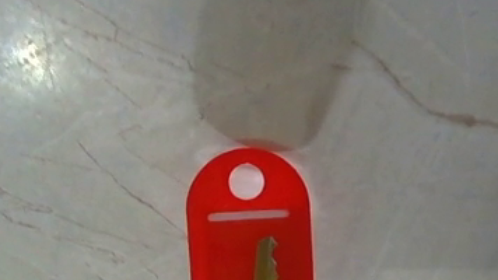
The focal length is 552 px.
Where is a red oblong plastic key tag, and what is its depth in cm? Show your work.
Location: (252, 244)
Opposite edges: (189, 265), (313, 257)
Apparent size = √((313 - 189)² + (265 - 257)²) = 124 px
Physical size ≈ 2.4 cm
Distance = focal length × physical size / apparent size = 552 × 2.4 / 124 = 10.7 cm
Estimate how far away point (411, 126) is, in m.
0.09
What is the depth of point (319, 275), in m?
0.11
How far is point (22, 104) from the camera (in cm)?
9.8
